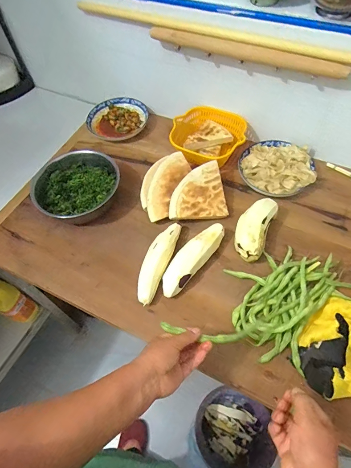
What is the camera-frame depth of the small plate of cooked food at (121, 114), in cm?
92.4
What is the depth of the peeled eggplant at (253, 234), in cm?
66.3
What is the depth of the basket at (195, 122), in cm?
81.3
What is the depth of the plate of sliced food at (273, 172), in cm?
75.8
